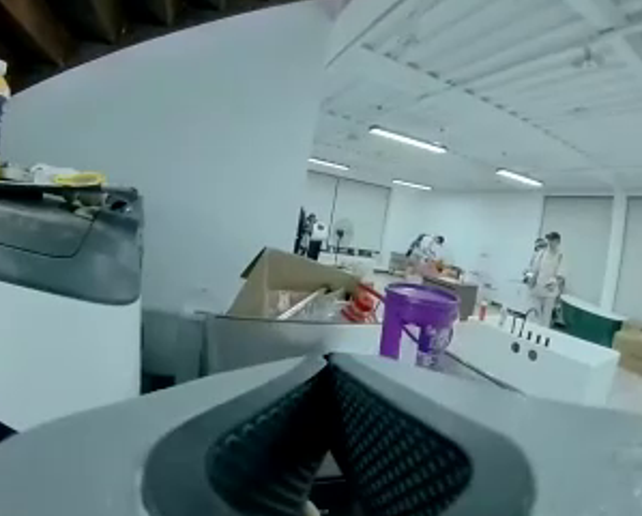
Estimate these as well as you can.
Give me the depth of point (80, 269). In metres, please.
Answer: 0.40 m
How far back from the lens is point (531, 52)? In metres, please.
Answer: 1.88 m
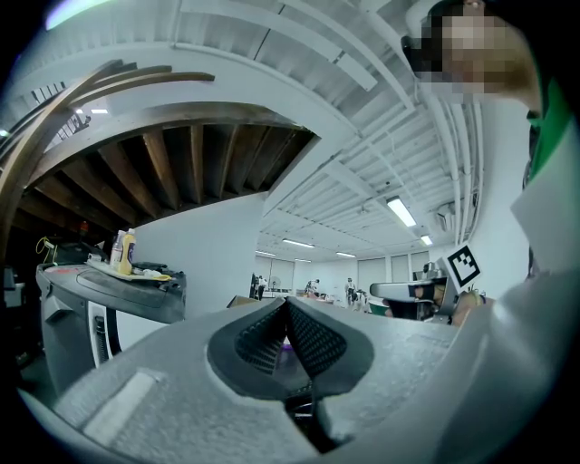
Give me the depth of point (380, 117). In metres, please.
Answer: 0.80 m
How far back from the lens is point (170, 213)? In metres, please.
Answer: 1.38 m
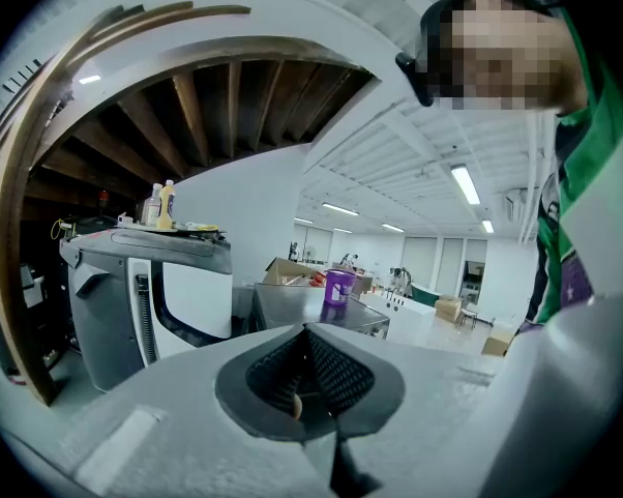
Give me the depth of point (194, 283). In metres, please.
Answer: 0.45 m
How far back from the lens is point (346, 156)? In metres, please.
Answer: 2.27 m
